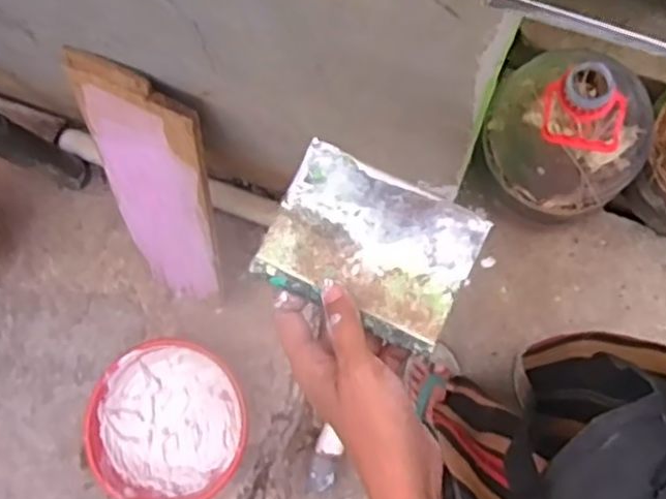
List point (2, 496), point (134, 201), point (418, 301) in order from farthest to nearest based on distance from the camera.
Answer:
point (2, 496) > point (134, 201) > point (418, 301)

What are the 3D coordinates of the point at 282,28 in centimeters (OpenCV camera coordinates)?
(-3.4, -14.9, 48.0)

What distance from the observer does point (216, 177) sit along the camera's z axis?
113.9 cm

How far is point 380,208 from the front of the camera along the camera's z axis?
42.5 cm

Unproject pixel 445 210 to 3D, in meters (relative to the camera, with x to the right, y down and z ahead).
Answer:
(0.066, -0.023, 0.421)

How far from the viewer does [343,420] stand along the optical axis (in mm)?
383

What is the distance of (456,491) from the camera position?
2.055ft

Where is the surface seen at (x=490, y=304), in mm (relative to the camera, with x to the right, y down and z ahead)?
(271, 93, 1243)

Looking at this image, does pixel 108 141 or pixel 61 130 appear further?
pixel 61 130

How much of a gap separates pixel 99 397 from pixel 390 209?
846mm

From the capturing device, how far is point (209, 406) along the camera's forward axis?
1170 millimetres

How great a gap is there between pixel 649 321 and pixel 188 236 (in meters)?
0.780

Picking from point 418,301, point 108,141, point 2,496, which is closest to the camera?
point 418,301

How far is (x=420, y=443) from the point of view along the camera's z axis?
383mm

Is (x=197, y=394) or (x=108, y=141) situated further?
(x=197, y=394)

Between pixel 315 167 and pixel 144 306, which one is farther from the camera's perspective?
pixel 144 306

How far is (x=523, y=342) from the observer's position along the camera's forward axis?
1232 mm

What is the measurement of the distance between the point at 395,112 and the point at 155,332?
0.769m

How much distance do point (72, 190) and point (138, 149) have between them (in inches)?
17.17

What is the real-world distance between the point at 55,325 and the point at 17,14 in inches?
25.17

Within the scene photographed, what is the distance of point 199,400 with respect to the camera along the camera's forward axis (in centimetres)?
117.6

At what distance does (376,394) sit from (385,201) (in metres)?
0.113

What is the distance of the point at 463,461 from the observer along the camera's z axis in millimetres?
675
